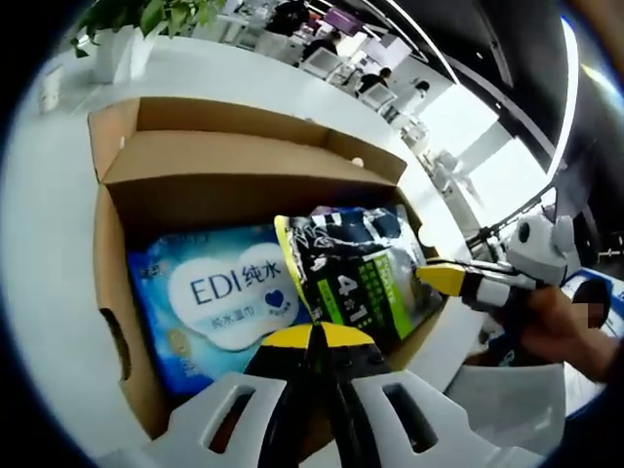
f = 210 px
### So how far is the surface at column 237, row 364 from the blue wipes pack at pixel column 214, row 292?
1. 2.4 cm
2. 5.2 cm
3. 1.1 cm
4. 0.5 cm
2

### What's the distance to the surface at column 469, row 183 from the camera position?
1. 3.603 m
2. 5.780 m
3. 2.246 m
1

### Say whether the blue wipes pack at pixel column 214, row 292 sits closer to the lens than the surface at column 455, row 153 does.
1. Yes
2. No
1

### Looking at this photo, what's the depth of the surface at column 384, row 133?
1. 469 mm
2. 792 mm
2

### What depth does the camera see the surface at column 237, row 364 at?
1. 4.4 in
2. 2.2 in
1

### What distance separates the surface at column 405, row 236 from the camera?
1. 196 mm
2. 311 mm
1

